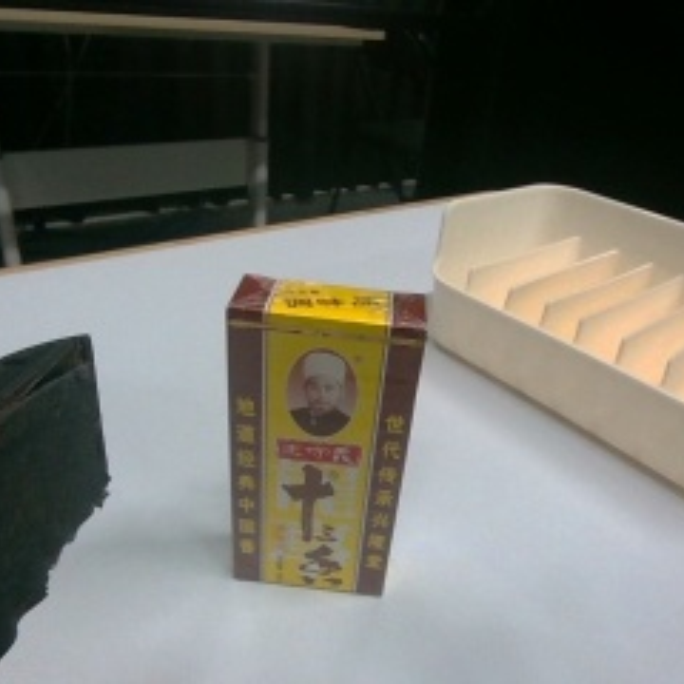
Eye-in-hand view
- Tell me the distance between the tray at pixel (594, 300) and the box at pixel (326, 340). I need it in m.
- My estimate is 0.255m.
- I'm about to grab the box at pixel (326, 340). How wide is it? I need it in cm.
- Close to 5.9cm.
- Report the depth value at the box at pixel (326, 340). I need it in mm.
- Somewhere near 186mm.
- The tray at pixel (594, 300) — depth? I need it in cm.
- The depth is 38.3cm.
